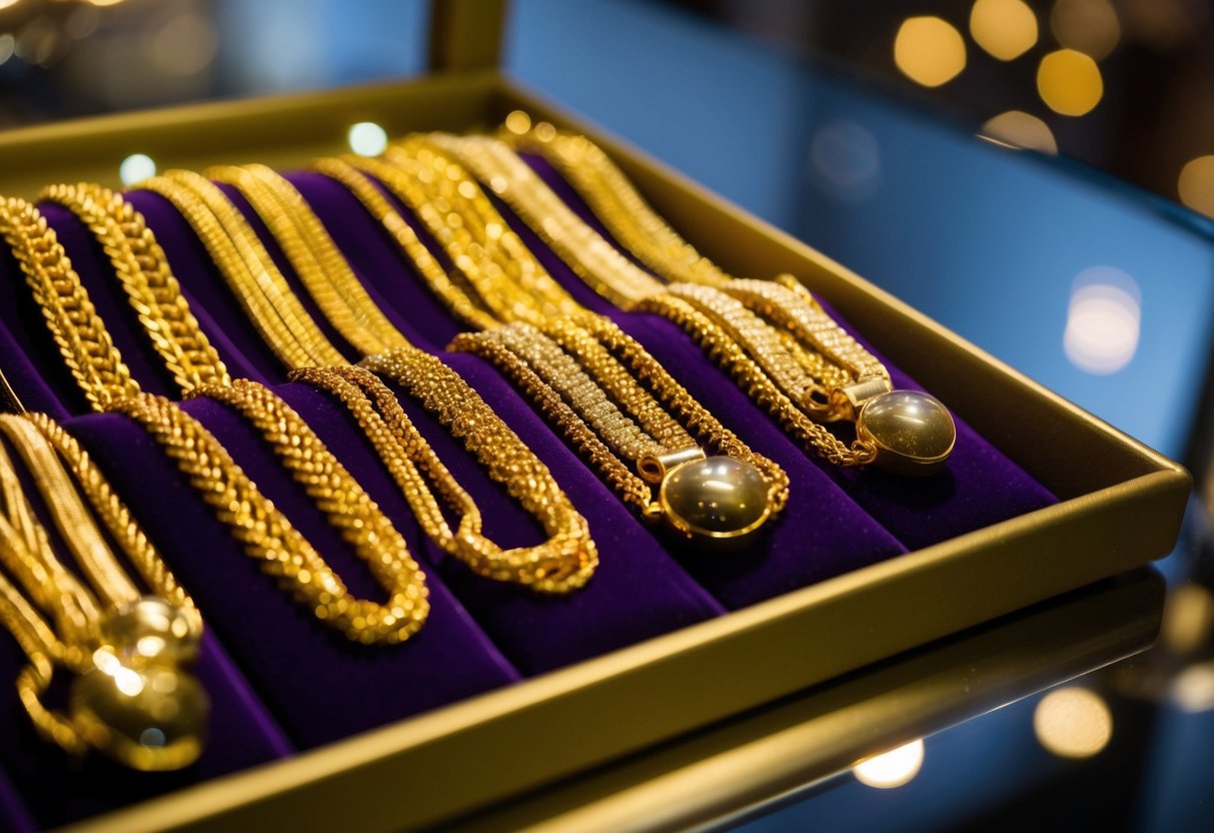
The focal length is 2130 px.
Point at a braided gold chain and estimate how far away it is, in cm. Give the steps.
Pixel: (277, 529)
Edges: (143, 394), (417, 628)
Size in the image = sqrt((417 - 143)^2 + (628 - 394)^2) = 360 px
Actual size ≈ 5.7 cm
Distance from the camera = focal length * actual size / size in the image = 2130 * 5.7 / 360 = 33.7 cm
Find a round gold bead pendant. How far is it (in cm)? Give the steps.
Pixel: (716, 500)
Edges: (659, 495), (770, 504)
Size in the image = sqrt((770 - 659)^2 + (504 - 495)^2) = 111 px
Actual size ≈ 1.8 cm
Distance from the camera = focal length * actual size / size in the image = 2130 * 1.8 / 111 = 34.5 cm
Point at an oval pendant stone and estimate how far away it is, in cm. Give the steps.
Pixel: (141, 715)
Edges: (70, 697), (205, 732)
Size in the image = sqrt((205 - 70)^2 + (732 - 697)^2) = 139 px
Actual size ≈ 1.9 cm
Distance from the camera = focal length * actual size / size in the image = 2130 * 1.9 / 139 = 29.1 cm
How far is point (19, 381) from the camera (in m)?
0.374
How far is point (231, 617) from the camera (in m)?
0.327
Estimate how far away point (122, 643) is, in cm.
30.1
